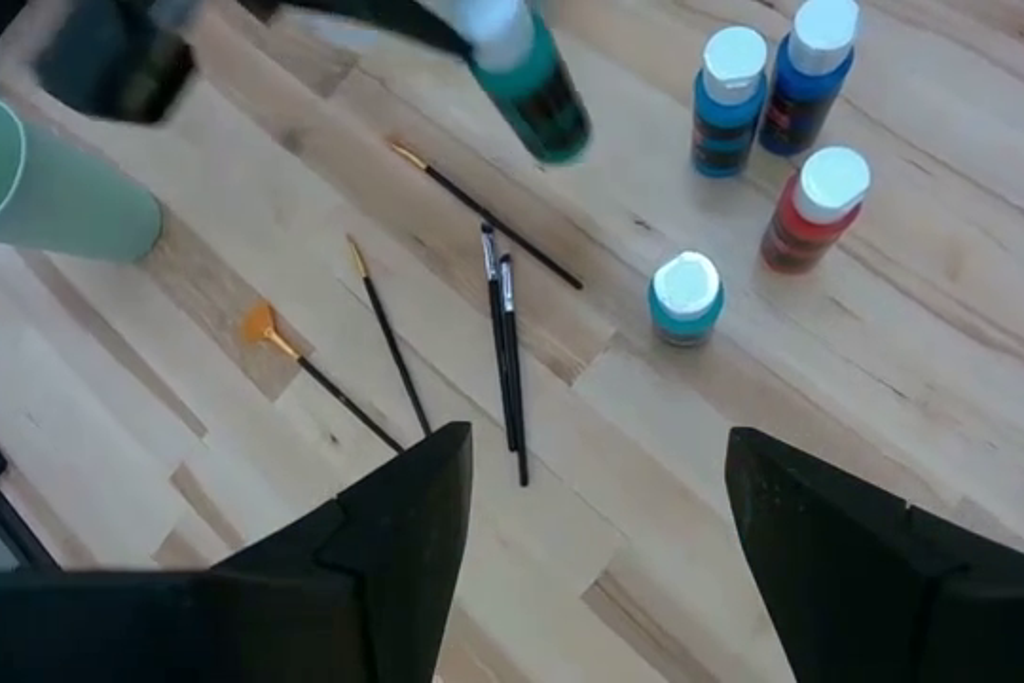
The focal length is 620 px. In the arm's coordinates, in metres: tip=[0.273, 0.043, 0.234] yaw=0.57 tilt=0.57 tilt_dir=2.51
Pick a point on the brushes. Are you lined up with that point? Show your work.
Brushes: at (505, 351)
Where the gripper would land: (666, 449)
Gap right in the picture ≈ -0.093 m
Gap up in the picture ≈ 0.057 m
Picture right, in the arm's axes = (cos(yaw), sin(yaw)) = (cos(0.57), sin(0.57)) = (0.842, 0.540)
Picture up, in the arm's axes = (-sin(yaw), cos(yaw)) = (-0.540, 0.842)
Move = gap right · picture right + gap up · picture up = -0.093 · (0.842, 0.540) + 0.057 · (-0.540, 0.842) = (-0.109, -0.002) m
New position = tip + move = (0.273, 0.043) + (-0.109, -0.002) = (0.164, 0.041) m
Distance to move = √((-0.109)² + (-0.002)²) = 0.109 m
Lined up (within 0.02 m)? 0.109 ≥ 0.02, so no
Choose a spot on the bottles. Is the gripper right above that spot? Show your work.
Bottles: at (685, 300)
Where the gripper would land: (666, 449)
Gap right in the picture ≈ 0.014 m
Gap up in the picture ≈ 0.061 m
Picture right, in the arm's axes = (cos(yaw), sin(yaw)) = (cos(0.57), sin(0.57)) = (0.842, 0.540)
Picture up, in the arm's axes = (-sin(yaw), cos(yaw)) = (-0.540, 0.842)
Move = gap right · picture right + gap up · picture up = 0.014 · (0.842, 0.540) + 0.061 · (-0.540, 0.842) = (-0.021, 0.059) m
New position = tip + move = (0.273, 0.043) + (-0.021, 0.059) = (0.252, 0.102) m
Distance to move = √((-0.021)² + 0.059²) = 0.063 m
Lined up (within 0.02 m)? 0.063 ≥ 0.02, so no
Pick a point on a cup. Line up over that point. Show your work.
Cup: at (42, 181)
Where the gripper would land: (666, 449)
Gap right in the picture ≈ -0.343 m
Gap up in the picture ≈ 0.151 m
Picture right, in the arm's axes = (cos(yaw), sin(yaw)) = (cos(0.57), sin(0.57)) = (0.842, 0.540)
Picture up, in the arm's axes = (-sin(yaw), cos(yaw)) = (-0.540, 0.842)
Move = gap right · picture right + gap up · picture up = -0.343 · (0.842, 0.540) + 0.151 · (-0.540, 0.842) = (-0.370, -0.058) m
New position = tip + move = (0.273, 0.043) + (-0.370, -0.058) = (-0.097, -0.015) m
Distance to move = √((-0.370)² + (-0.058)²) = 0.375 m
Lined up before moving (within 0.02 m)? 0.375 ≥ 0.02, so no
